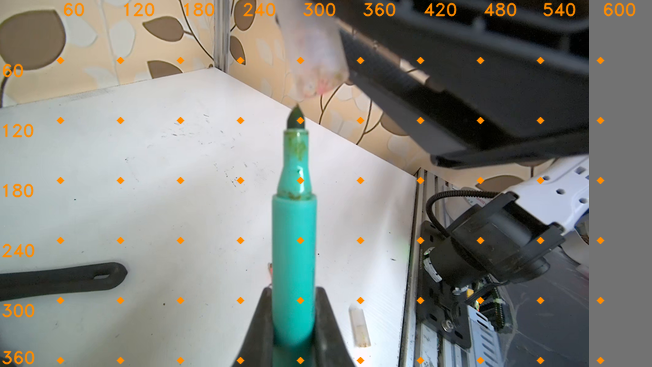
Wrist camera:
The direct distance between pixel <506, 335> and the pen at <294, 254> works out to 427 mm.
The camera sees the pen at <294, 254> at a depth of 61 mm.
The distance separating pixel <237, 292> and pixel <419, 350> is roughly 235 mm.
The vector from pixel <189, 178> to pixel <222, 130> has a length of 153 mm.
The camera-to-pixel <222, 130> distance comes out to 457 mm.
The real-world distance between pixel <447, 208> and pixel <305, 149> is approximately 539 mm.
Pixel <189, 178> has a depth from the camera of 345 mm.
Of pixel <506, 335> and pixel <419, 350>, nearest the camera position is pixel <419, 350>.
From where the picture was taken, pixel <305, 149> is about 62 mm away.
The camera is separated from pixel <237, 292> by 247 mm.
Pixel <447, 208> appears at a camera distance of 470 mm.
